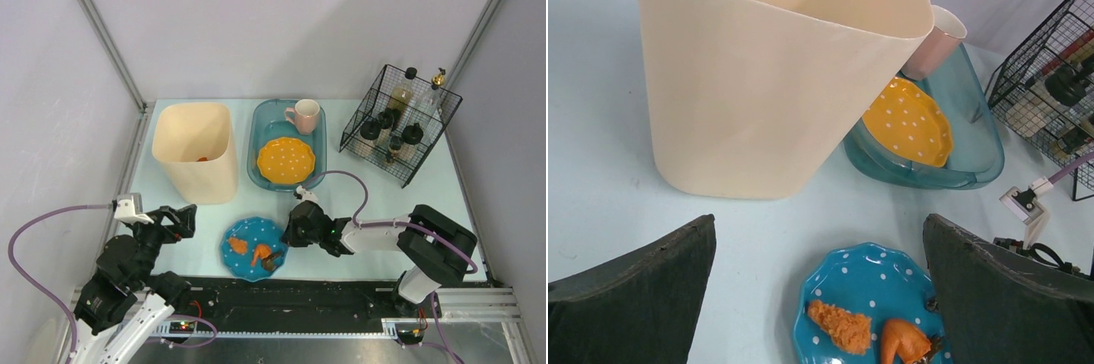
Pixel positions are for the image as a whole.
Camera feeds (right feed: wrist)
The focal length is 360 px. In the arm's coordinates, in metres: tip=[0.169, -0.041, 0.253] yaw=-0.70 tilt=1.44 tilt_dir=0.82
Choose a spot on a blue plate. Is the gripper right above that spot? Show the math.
Blue plate: pixel (867, 282)
Going straight down, the gripper lands at: (731, 327)
Offset right in the picture: about 0.150 m
Offset up in the picture: about 0.058 m
Picture right, in the arm's axes = (cos(yaw), sin(yaw)) = (cos(-0.70), sin(-0.70)) = (0.765, -0.644)
Picture up, in the arm's axes = (-sin(yaw), cos(yaw)) = (0.644, 0.765)
Move = offset right * picture right + offset up * picture up = 0.150 * (0.765, -0.644) + 0.058 * (0.644, 0.765) = (0.152, -0.052) m
Target = tip + move = (0.169, -0.041) + (0.152, -0.052) = (0.321, -0.093) m
Length of the move = sqrt(0.152^2 + (-0.052)^2) = 0.161 m
Lined up (within 0.02 m)? 0.161 >= 0.02, so no
